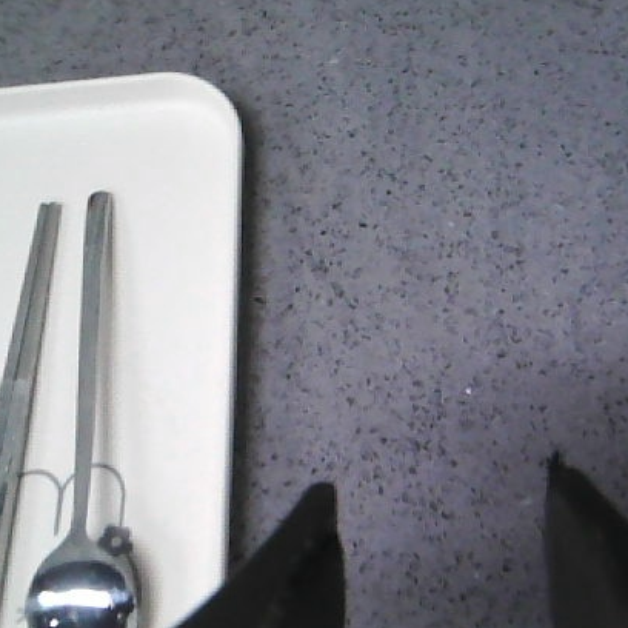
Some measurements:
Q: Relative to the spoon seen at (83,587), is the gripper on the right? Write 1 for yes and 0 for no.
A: 1
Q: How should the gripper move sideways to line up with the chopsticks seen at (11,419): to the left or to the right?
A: left
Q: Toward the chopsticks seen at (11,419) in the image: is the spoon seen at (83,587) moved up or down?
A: up
